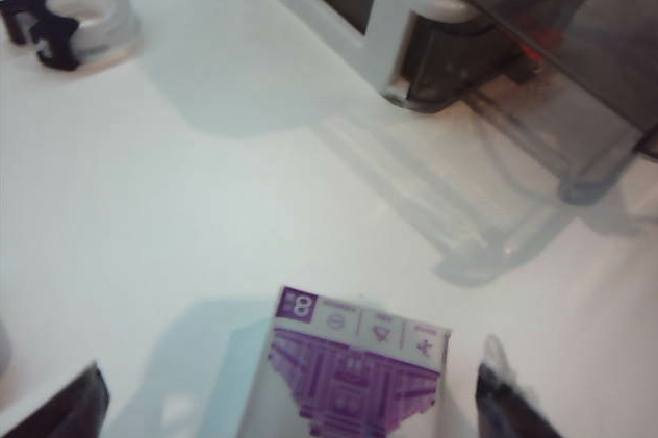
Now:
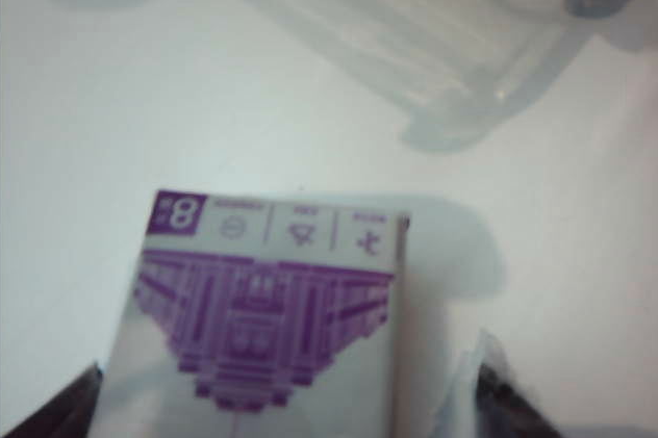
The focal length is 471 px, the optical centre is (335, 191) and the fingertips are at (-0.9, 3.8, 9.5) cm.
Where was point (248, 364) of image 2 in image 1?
[344, 418]
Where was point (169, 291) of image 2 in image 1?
[293, 359]
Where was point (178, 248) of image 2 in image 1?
[299, 329]
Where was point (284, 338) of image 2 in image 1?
[368, 405]
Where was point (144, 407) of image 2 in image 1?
[275, 437]
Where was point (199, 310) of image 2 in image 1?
[313, 376]
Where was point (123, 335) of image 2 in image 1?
[259, 385]
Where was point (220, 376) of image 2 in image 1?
[326, 423]
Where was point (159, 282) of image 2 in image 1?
[286, 352]
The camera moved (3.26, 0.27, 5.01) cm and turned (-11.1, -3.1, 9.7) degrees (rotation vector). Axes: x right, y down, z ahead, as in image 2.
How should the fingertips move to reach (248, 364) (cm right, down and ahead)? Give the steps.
In image 1: (344, 418)
Lens distortion: small
With the camera's turn undone = (344, 418) rotated by (11.1, 3.1, -9.7) degrees = (396, 309)
Shift in x = 396 − 248 = 148 px
Pixels from centre = 396 − 335 = 61 px
Depth = (focal length × move right − pixels from centre × move ahead) ÷ shift = (471 × 3.26 − 61 × 5.01) ÷ 148 = (1535.46 − 305.61) ÷ 148 = 1229.85 ÷ 148 = 8.3 cm
Right of the camera = (x − centre x) × depth ÷ focal length = (248 − 335) × 8.3 ÷ 471 = -1.5 cm
Down from the camera = (y − centre y) × depth ÷ focal length = (364 − 191) × 8.3 ÷ 471 = 3.0 cm
From the fingertips = (right, down, depth) − fingertips = (-1.5, 3.0, 8.3) − (-0.9, 3.8, 9.5) = (-0.6, -0.8, -1.2) cm
Is that point where the fingertips would close? maybe
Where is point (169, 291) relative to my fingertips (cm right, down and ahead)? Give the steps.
In image 1: (293, 359)
Lens distortion: small
With the camera's turn undone = (293, 359) rotated by (11.1, 3.1, -9.7) degrees = (340, 264)
Shift in x = 340 − 169 = 171 px
Pixels from centre = 340 − 335 = 5 px
Depth = (focal length × move right − pixels from centre × move ahead) ÷ shift = (471 × 3.26 − 5 × 5.01) ÷ 171 = (1535.46 − 25.05) ÷ 171 = 1510.41 ÷ 171 = 8.8 cm
Right of the camera = (x − centre x) × depth ÷ focal length = (169 − 335) × 8.8 ÷ 471 = -3.1 cm
Down from the camera = (y − centre y) × depth ÷ focal length = (291 − 191) × 8.8 ÷ 471 = 1.9 cm
From the fingertips = (right, down, depth) − fingertips = (-3.1, 1.9, 8.8) − (-0.9, 3.8, 9.5) = (-2.2, -1.9, -0.7) cm
Is that point where the fingertips would close? no
